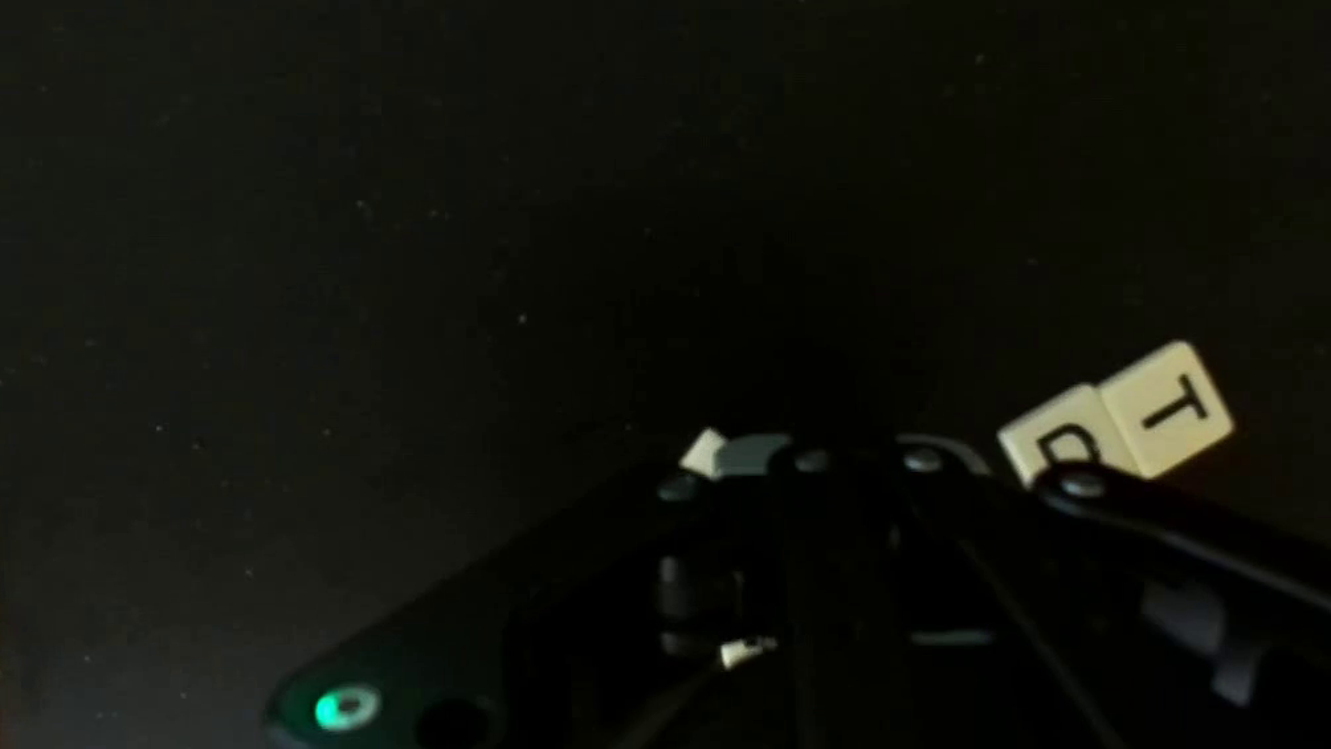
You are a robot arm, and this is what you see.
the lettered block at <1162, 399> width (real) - 0.8 inches.
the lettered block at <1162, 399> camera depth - 7.0 inches.
